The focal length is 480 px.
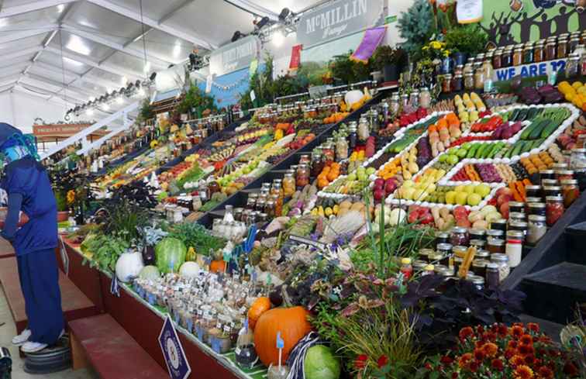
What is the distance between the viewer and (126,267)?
11.5ft

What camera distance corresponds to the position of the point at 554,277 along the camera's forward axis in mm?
2377

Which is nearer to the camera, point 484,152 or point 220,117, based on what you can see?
point 484,152

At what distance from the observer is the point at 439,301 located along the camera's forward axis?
1550 millimetres

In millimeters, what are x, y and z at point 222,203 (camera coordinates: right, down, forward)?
(-779, 155, 5285)

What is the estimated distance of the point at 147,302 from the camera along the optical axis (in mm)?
2994

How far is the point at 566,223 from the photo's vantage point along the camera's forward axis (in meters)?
2.60

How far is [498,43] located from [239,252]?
4130 millimetres

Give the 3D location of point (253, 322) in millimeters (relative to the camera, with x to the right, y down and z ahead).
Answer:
(-181, 617, 2205)

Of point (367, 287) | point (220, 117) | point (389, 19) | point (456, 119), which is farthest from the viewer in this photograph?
point (220, 117)

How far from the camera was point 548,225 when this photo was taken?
2719mm

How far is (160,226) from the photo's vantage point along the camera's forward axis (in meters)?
4.16

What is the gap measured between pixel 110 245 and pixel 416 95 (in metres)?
3.66

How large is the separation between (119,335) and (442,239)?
2314 mm

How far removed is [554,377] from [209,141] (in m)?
8.50

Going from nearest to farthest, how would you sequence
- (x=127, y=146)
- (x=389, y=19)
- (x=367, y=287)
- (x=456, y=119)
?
(x=367, y=287)
(x=456, y=119)
(x=389, y=19)
(x=127, y=146)

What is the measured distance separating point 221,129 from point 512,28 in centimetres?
580

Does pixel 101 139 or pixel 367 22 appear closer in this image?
pixel 367 22

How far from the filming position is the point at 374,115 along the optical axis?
18.3 feet

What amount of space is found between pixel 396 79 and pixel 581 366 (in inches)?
223

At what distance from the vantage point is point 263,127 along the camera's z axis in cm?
805

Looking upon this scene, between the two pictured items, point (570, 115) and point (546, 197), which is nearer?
point (546, 197)

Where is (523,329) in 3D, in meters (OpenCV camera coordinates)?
(0.62, 0.38, 1.28)
